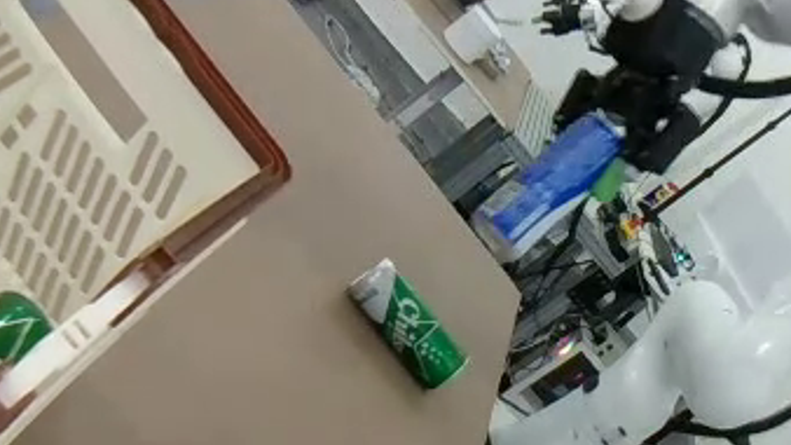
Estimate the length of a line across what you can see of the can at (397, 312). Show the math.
True size ≈ 13.5 cm
Endpoints: (366, 273), (451, 379)
Size in pixels = √((451 - 366)² + (379 - 273)²) = 136 px
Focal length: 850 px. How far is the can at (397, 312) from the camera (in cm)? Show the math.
Depth = focal length · true size / size in pixels = 850 · 13.5 / 136 = 84.4 cm
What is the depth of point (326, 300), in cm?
77.9
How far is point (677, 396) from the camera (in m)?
1.075
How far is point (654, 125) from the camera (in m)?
0.675
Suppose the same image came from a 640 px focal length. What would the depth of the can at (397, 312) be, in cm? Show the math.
Depth = focal length · true size / size in pixels = 640 · 13.5 / 136 = 63.5 cm
